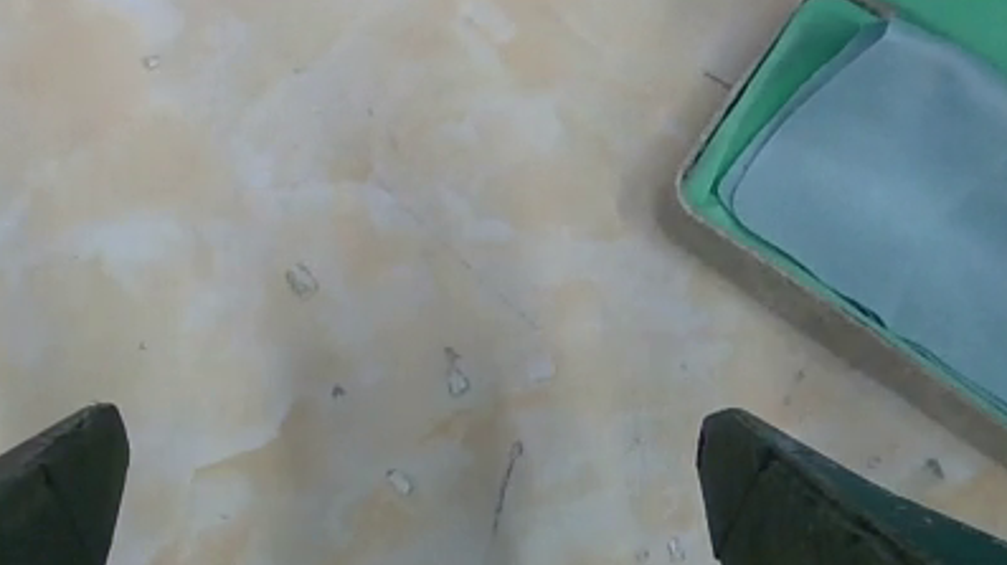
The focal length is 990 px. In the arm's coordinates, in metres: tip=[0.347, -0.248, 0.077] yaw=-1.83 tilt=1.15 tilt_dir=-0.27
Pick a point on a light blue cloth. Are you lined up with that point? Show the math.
Light blue cloth: at (927, 186)
Where the gripper would land if lowered straight down: (408, 478)
Error right in the image ≈ 0.103 m
Error up in the image ≈ 0.055 m
Image right, in the arm's axes = (cos(yaw), sin(yaw)) = (cos(-1.83), sin(-1.83)) = (-0.256, -0.967)
Image up, in the arm's axes = (-sin(yaw), cos(yaw)) = (0.967, -0.256)
Move = error right × image right + error up × image up = 0.103 × (-0.256, -0.967) + 0.055 × (0.967, -0.256) = (0.027, -0.114) m
New position = tip + move = (0.347, -0.248) + (0.027, -0.114) = (0.374, -0.362) m
Distance to move = √(0.027² + (-0.114)²) = 0.117 m
Lined up (within 0.02 m)? 0.117 ≥ 0.02, so no
